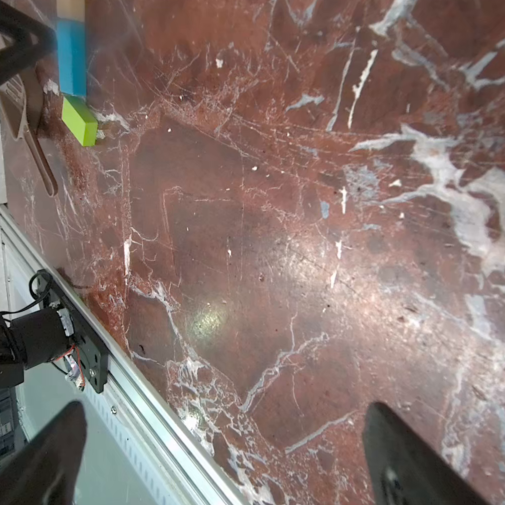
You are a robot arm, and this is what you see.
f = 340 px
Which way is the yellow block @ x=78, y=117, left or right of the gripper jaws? From the hand's current position, the yellow block @ x=78, y=117 is to the left.
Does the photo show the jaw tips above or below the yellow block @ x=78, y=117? In the photo, the jaw tips are below the yellow block @ x=78, y=117.
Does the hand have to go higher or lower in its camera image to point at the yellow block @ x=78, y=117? In the wrist camera frame, the gripper points at the yellow block @ x=78, y=117 by going up.
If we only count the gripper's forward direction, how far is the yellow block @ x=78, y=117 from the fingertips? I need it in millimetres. The approach depth from the fingertips to the yellow block @ x=78, y=117 is about 272 mm.
